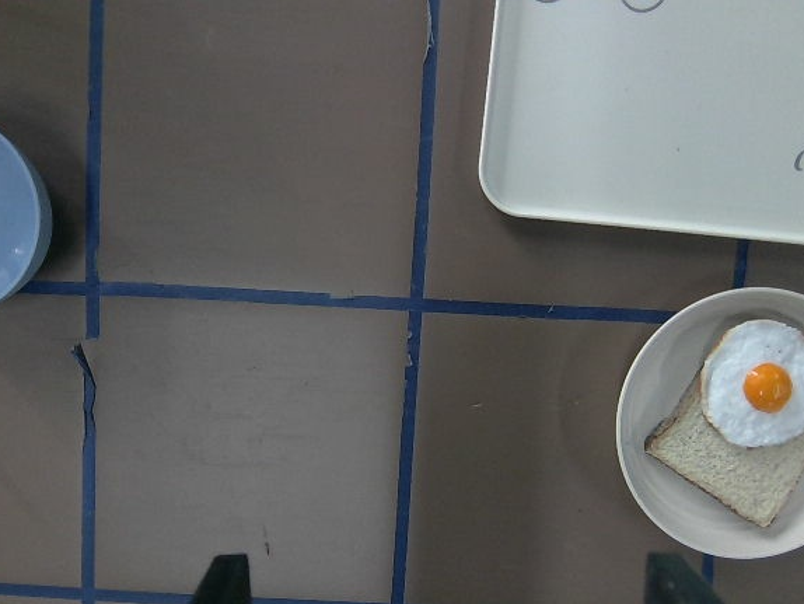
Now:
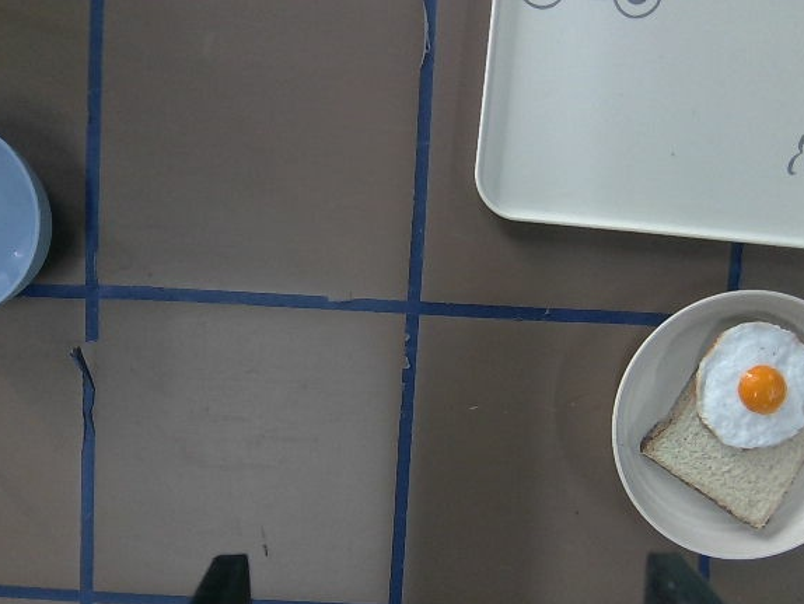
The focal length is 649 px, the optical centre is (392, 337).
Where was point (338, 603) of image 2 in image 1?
[340, 601]
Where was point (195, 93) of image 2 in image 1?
[196, 88]
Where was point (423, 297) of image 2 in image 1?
[426, 294]
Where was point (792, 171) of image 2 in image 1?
[799, 167]
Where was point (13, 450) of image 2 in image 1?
[14, 448]
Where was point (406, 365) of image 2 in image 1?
[409, 362]
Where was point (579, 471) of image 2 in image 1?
[582, 470]
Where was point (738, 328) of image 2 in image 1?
[744, 326]
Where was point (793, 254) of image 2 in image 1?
[799, 251]
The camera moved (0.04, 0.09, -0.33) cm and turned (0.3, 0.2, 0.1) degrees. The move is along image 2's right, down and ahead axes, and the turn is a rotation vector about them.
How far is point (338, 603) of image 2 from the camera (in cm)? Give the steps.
Match in image 1: (340, 601)
Lens distortion: small
With the camera's turn undone = (340, 601) rotated by (-0.3, -0.2, -0.1) degrees = (338, 605)
Shift in y = 605 - 603 = 2 px, too small to triangulate
Depth ≈ 50.7 cm
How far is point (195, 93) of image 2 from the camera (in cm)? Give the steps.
Match in image 1: (196, 88)
Lens distortion: small
With the camera's turn undone = (196, 88) rotated by (-0.3, -0.2, -0.1) degrees = (193, 92)
Shift in x = 193 - 195 = -2 px, too small to triangulate
Depth ≈ 47.5 cm
